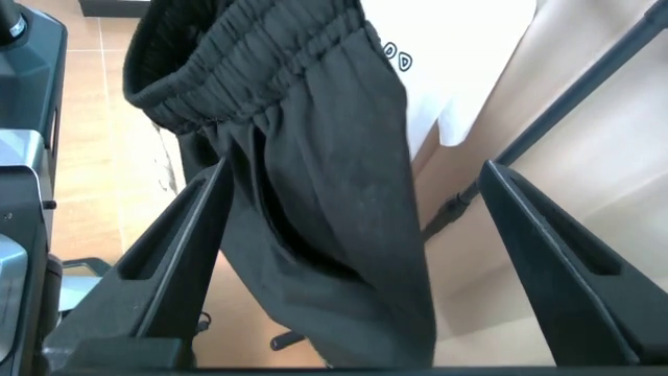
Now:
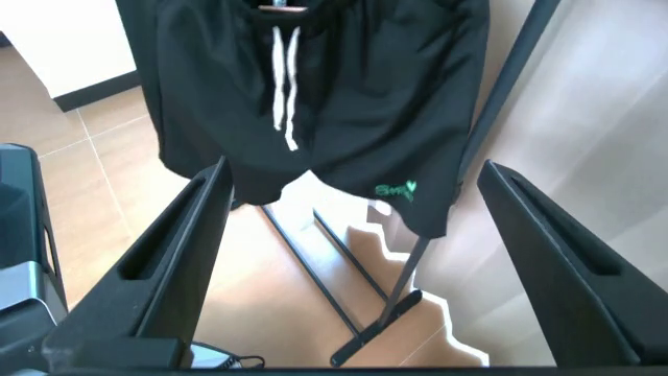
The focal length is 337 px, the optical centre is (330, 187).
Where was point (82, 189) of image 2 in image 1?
[79, 97]
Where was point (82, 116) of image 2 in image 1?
[102, 27]
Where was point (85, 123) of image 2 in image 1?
[102, 34]
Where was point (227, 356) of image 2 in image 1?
hidden
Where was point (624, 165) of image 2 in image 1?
[616, 237]
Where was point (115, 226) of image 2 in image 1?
[101, 144]
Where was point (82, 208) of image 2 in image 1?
[73, 116]
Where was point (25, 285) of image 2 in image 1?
[21, 151]
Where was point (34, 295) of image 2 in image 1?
[30, 164]
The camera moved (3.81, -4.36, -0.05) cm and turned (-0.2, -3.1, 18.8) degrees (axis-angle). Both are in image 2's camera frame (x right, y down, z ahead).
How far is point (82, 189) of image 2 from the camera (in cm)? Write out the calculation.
In image 1: (79, 97)
Lens distortion: small
Corrected for the turn = (79, 97) rotated by (0.2, 3.1, -18.8) degrees = (91, 179)
Shift in y = 179 - 189 = -10 px
Pixels from centre = 179 - 187 = -8 px
Depth = (focal length · move down - pixels from centre · move ahead) / shift = (337 · (-4.36) - (-8) · (-0.05)) / (-10) = (-1469.32 - 0.4) / (-10) = -1469.72 / (-10) = 147.0 cm
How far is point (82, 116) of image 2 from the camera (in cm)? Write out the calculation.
In image 1: (102, 27)
Lens distortion: small
Corrected for the turn = (102, 27) rotated by (0.2, 3.1, -18.8) degrees = (90, 108)
Shift in x = 90 - 82 = 8 px, too small to triangulate
Depth by eye ≈ 170.4 cm
